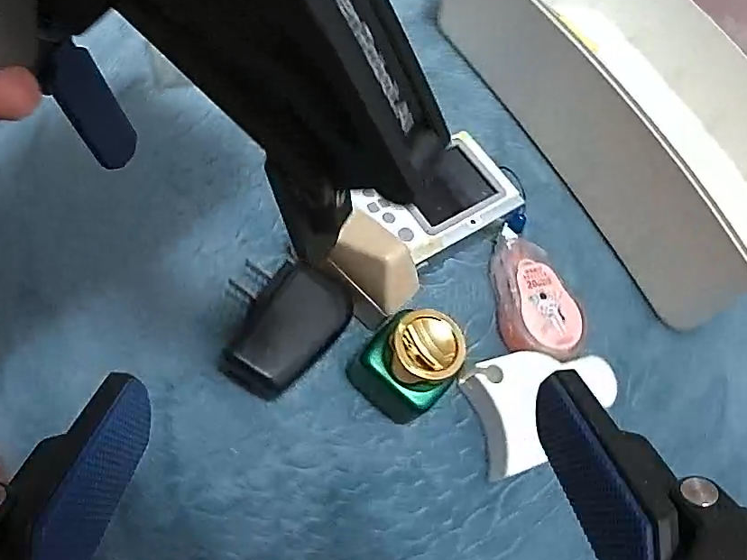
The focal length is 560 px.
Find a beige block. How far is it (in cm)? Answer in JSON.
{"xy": [379, 265], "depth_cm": 23.2}
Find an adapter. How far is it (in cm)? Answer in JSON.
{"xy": [289, 330], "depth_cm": 22.2}
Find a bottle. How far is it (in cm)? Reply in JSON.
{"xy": [418, 352], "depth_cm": 21.2}
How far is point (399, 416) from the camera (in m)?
0.23
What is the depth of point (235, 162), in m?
0.29
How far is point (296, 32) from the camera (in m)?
0.07
